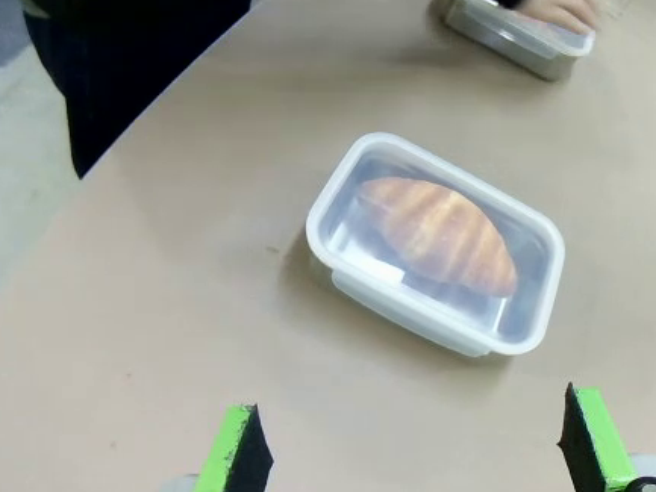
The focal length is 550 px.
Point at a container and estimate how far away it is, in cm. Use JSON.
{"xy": [473, 320], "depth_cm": 41.4}
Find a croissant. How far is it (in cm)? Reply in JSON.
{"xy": [429, 224], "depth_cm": 42.2}
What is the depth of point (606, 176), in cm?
59.1
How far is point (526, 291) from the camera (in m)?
0.430
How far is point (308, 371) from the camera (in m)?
0.386
